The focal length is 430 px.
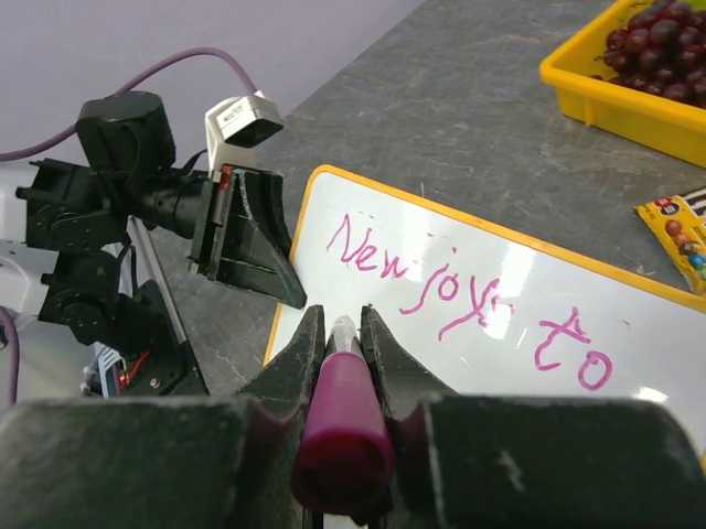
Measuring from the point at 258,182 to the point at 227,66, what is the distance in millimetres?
441

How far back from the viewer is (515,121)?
1.609 feet

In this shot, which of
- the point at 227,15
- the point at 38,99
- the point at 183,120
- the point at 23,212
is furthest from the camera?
the point at 183,120

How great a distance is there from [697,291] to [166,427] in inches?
14.73

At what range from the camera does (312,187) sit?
358 millimetres

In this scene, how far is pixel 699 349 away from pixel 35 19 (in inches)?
30.14

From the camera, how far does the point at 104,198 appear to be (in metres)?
0.38

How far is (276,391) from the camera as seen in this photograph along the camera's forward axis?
0.274 ft

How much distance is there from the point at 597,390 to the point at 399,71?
59.1 cm

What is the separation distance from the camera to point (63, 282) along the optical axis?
423mm

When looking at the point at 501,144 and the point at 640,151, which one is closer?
the point at 640,151

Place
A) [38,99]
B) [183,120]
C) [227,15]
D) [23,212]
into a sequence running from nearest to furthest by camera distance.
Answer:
[23,212] → [38,99] → [227,15] → [183,120]

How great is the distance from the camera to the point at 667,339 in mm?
178

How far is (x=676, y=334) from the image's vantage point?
0.580 ft

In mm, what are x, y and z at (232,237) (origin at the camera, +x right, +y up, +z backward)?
(-102, 24, -370)

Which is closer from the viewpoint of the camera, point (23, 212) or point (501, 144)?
point (23, 212)

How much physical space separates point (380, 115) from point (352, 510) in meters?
0.61

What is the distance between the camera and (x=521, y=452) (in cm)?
3.5

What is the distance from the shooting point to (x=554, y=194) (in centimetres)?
41.3

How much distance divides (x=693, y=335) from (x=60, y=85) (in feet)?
2.49

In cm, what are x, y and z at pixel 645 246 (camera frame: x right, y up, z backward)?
(23.9, 1.5, -34.6)

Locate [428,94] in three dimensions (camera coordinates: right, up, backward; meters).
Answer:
(0.107, 0.237, -0.596)

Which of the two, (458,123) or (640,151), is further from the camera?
(458,123)
